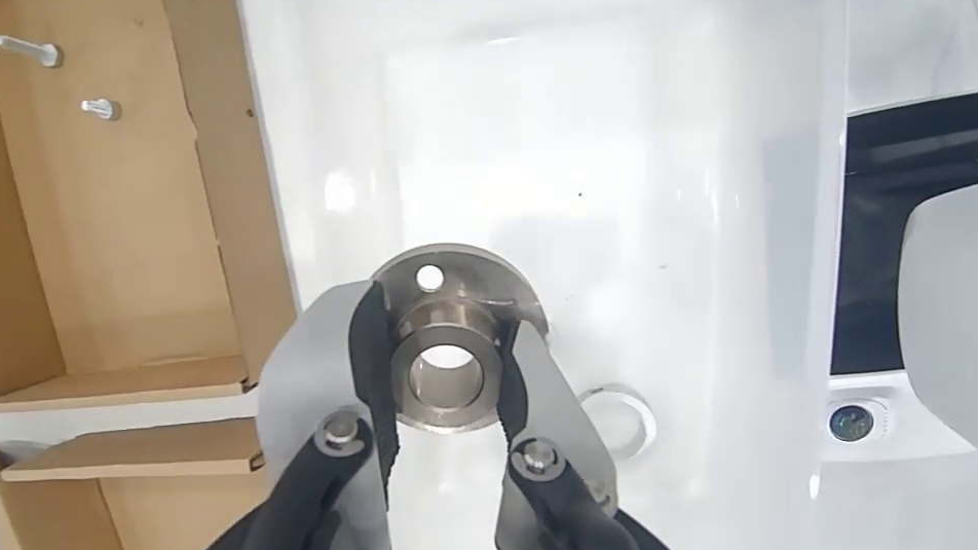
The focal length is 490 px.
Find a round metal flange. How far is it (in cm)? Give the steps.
Position in the image: (452, 298)
Endpoints: (450, 244), (481, 427)
Size in the image = √((481 - 450)² + (427 - 244)²) = 186 px
True size ≈ 4.9 cm
Depth = focal length · true size / size in the image = 490 · 4.9 / 186 = 12.9 cm
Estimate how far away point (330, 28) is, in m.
0.276
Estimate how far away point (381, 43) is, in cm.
27.3
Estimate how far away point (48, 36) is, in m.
0.307
